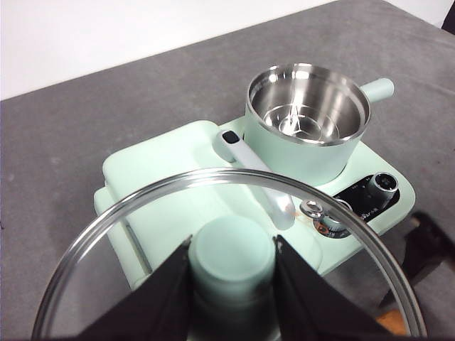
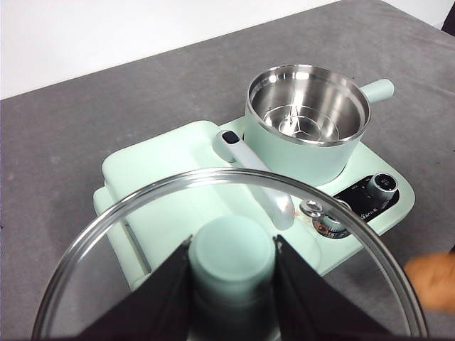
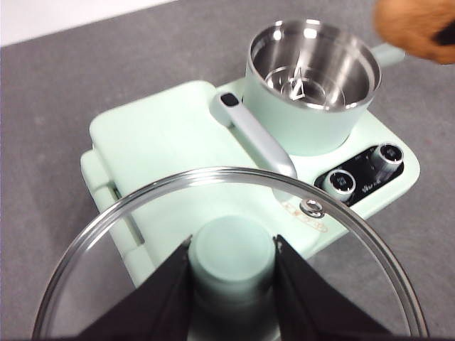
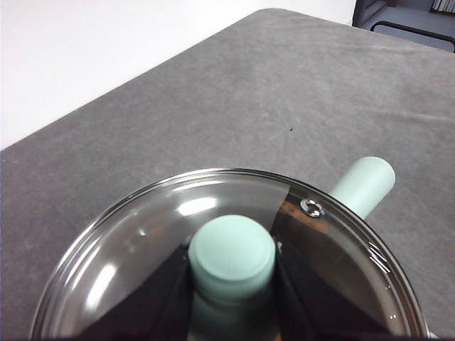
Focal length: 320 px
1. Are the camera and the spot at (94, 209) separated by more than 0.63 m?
no
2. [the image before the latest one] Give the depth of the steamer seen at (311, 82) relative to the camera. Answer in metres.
roughly 0.434 m
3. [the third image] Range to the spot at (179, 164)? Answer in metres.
roughly 0.349 m
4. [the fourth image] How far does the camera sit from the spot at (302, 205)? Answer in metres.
roughly 0.185 m
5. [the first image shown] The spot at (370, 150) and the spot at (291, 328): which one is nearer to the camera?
the spot at (291, 328)
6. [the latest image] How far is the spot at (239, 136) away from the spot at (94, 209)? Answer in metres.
roughly 0.207 m
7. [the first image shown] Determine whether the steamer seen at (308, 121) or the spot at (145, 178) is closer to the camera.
the spot at (145, 178)
